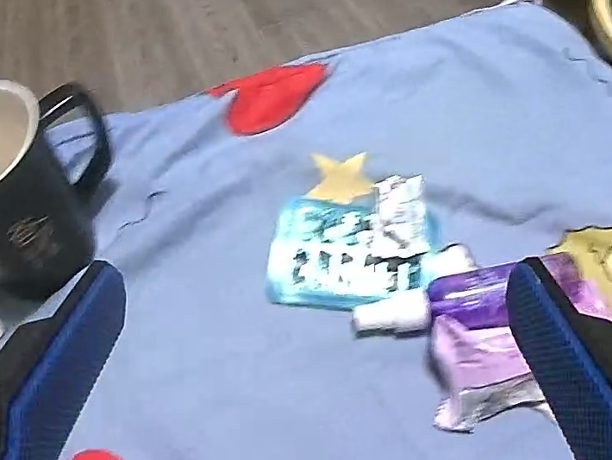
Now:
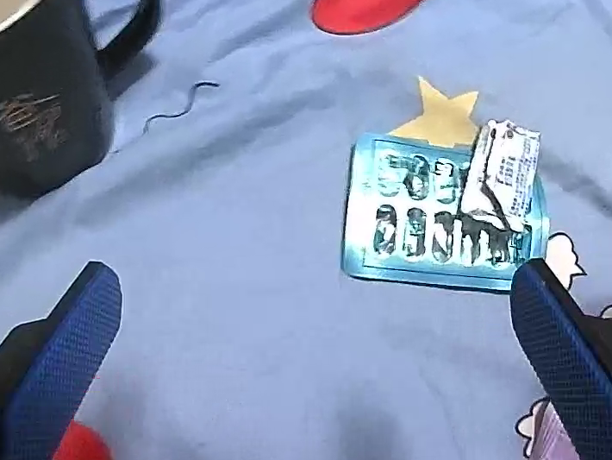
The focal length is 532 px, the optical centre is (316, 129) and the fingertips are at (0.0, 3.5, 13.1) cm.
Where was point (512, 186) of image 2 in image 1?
[408, 222]
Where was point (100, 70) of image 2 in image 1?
[77, 197]
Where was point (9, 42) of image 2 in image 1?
[8, 184]
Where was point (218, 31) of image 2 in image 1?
[159, 153]
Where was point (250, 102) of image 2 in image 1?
[190, 200]
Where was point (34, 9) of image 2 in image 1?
[21, 160]
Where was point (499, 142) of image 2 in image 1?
[390, 194]
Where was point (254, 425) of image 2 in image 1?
[231, 431]
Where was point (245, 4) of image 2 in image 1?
[175, 128]
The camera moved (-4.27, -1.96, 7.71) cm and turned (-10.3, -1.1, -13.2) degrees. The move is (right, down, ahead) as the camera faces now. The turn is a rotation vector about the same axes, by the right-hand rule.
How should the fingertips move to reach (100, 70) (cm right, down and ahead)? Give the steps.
Same point in image 1: (77, 197)
Lens distortion: too large to triangulate
Depth ≈ 22.0 cm
Right of the camera ≈ -9.5 cm
Down from the camera ≈ -2.6 cm
Offset = (right, down, depth) − fingertips = (-9.5, -2.6, 22.0) − (0.0, 3.5, 13.1) = (-9.5, -6.1, 8.9) cm
Between the fingers? no
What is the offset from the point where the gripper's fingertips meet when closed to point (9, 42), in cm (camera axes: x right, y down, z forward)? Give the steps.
Same point in image 1: (8, 184)
Lens distortion: too large to triangulate
Depth ≈ 14.4 cm
Right of the camera ≈ -9.5 cm
Down from the camera ≈ -2.7 cm
Offset = (right, down, depth) − fingertips = (-9.5, -2.7, 14.4) − (0.0, 3.5, 13.1) = (-9.5, -6.2, 1.3) cm
Between the fingers? no
